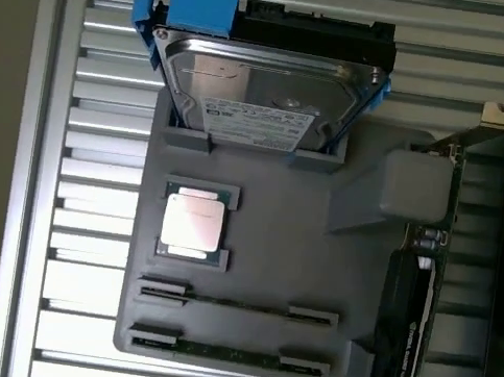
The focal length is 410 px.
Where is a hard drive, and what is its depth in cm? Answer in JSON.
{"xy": [283, 85], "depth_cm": 18.8}
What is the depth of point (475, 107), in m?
0.324
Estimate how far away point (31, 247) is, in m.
0.320
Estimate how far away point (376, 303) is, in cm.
31.1
